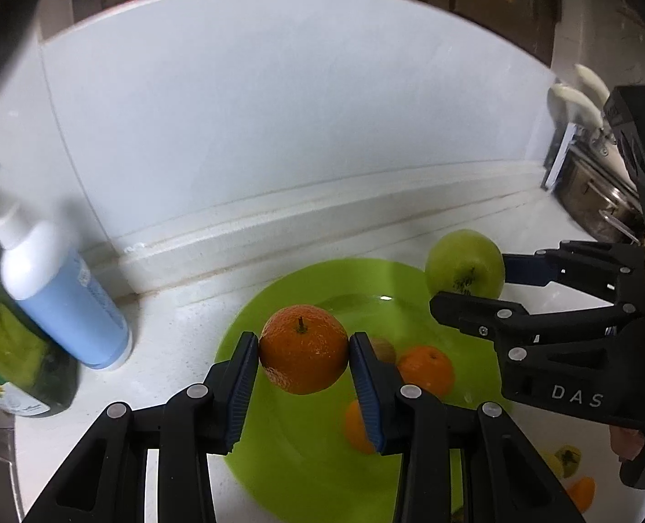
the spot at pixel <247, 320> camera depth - 201 mm
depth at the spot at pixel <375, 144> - 254 mm
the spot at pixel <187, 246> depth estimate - 226 mm
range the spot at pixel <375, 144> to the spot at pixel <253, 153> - 119 mm
